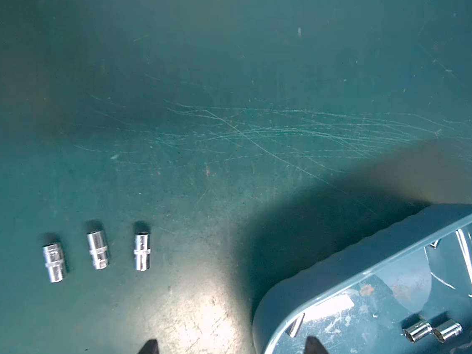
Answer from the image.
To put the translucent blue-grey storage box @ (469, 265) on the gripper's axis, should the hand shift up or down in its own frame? down
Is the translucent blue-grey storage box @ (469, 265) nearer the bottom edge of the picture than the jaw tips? no
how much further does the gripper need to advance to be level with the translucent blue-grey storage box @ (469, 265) about 13.6 centimetres
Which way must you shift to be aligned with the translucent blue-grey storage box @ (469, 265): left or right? right
